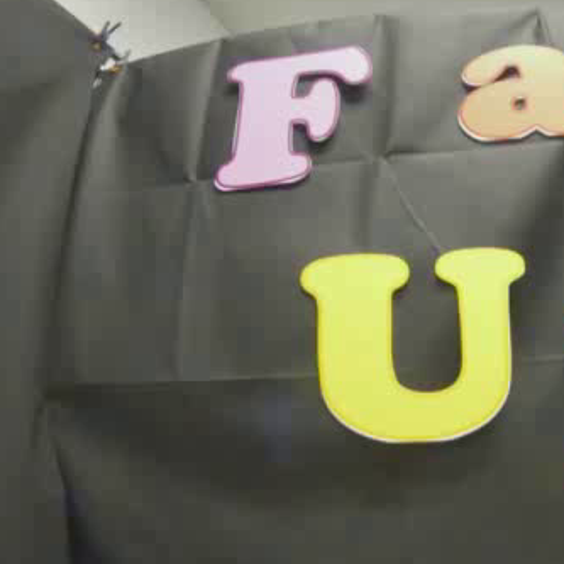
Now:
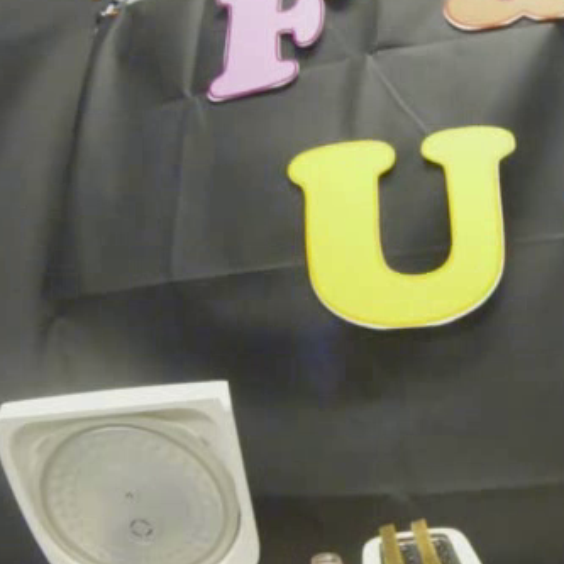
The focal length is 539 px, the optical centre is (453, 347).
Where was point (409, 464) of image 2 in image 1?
[414, 563]
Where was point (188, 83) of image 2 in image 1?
[194, 166]
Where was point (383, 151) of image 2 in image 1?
[397, 267]
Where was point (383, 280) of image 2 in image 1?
[394, 396]
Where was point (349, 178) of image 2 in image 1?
[363, 292]
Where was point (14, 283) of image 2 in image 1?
[8, 364]
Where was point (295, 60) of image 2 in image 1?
[308, 155]
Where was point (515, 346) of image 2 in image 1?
[515, 457]
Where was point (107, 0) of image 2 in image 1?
[108, 53]
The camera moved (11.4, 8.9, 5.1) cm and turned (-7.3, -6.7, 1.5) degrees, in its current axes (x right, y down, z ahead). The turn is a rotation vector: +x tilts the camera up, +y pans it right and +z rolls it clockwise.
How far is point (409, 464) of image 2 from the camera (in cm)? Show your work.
Same point in image 1: (414, 563)
Lens distortion: too large to triangulate
Estimated depth ≈ 81.6 cm
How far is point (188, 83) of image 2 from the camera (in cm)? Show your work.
Same point in image 1: (194, 166)
Lens distortion: too large to triangulate
Estimated depth ≈ 85.0 cm
